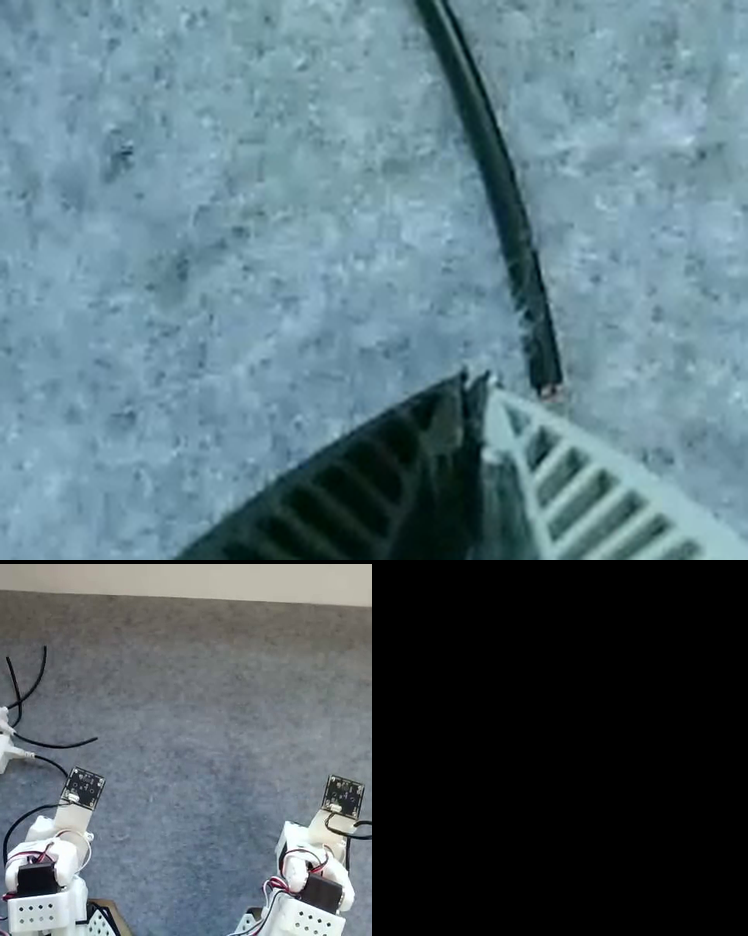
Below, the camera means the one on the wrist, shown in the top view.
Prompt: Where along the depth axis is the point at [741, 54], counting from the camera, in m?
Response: 0.136 metres

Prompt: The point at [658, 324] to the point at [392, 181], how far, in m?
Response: 0.036 metres

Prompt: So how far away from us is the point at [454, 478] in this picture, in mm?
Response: 125 millimetres

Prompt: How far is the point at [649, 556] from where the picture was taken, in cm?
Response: 10.1 centimetres

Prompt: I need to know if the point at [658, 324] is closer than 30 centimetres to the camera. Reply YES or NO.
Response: YES

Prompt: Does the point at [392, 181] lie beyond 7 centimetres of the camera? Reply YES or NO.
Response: YES

